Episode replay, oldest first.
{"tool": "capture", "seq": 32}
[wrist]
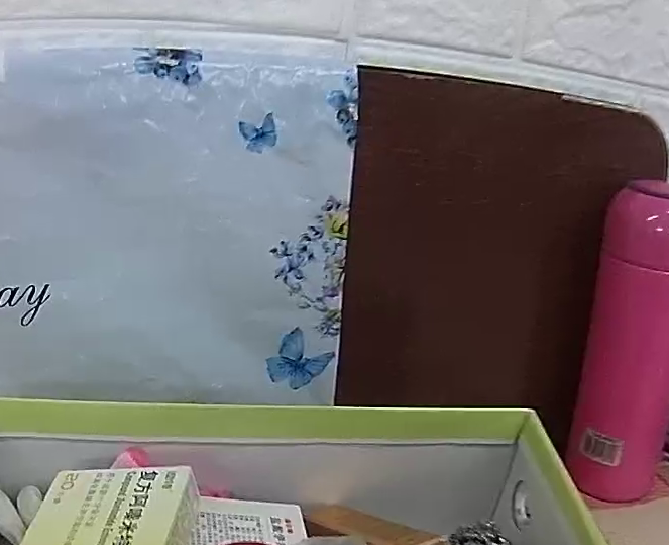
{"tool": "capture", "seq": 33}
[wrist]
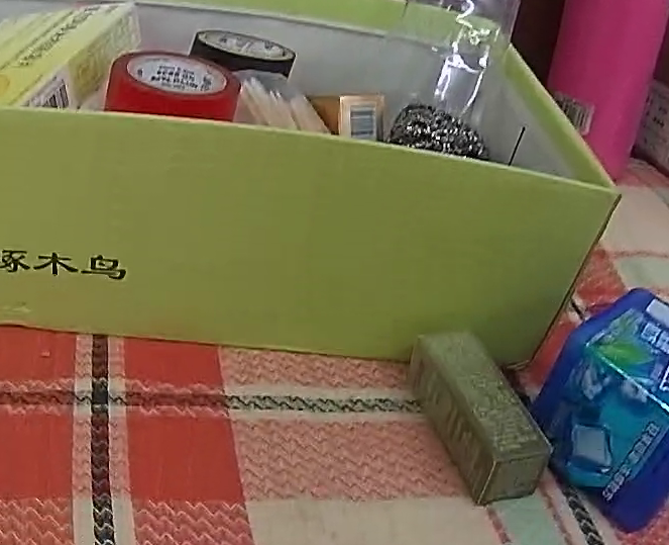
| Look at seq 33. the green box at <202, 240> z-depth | 23.2 cm |
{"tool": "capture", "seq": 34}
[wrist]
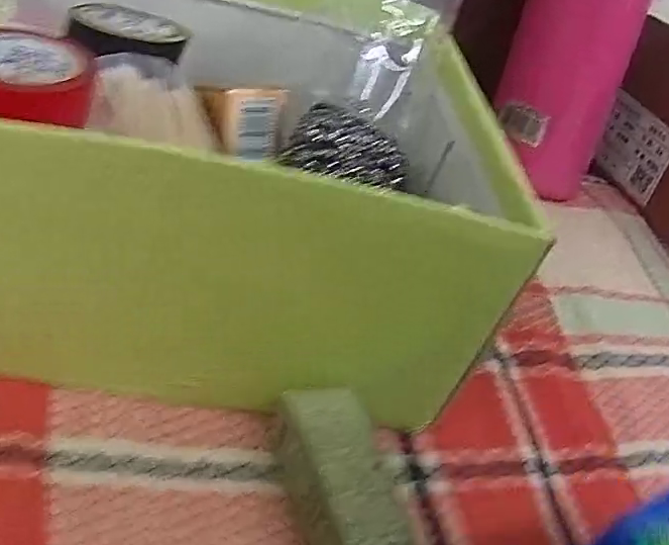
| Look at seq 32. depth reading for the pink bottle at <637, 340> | 41.5 cm |
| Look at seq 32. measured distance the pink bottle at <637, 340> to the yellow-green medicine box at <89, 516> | 31.5 cm |
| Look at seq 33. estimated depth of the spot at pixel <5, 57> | 25.6 cm |
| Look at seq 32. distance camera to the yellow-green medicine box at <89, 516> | 28.3 cm |
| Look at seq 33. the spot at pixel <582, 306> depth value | 33.4 cm |
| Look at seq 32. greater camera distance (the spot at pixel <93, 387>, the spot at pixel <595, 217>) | The spot at pixel <595, 217> |
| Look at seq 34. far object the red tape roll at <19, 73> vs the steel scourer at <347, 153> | The steel scourer |
